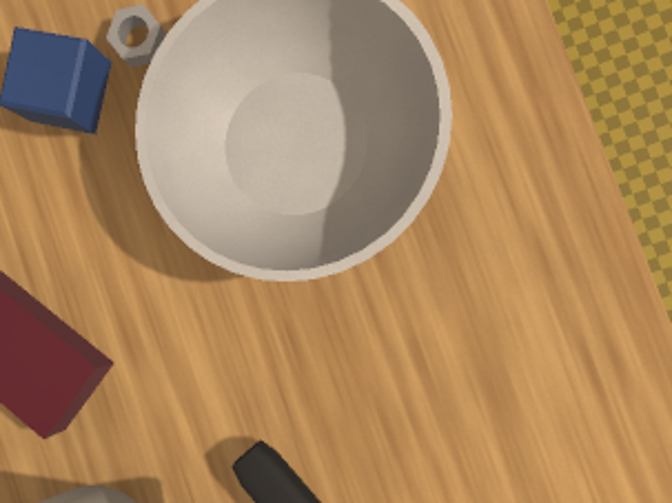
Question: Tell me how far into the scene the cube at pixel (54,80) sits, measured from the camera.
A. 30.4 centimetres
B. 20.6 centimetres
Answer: B.

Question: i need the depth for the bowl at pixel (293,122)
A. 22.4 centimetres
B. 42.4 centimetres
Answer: A.

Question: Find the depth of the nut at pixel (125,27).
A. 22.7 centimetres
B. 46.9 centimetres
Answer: A.

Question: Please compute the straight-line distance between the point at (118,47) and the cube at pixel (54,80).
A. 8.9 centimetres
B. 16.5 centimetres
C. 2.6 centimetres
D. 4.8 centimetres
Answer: C.

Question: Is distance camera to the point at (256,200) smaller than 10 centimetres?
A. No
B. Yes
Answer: A.

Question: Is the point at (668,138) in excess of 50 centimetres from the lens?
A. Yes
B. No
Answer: A.

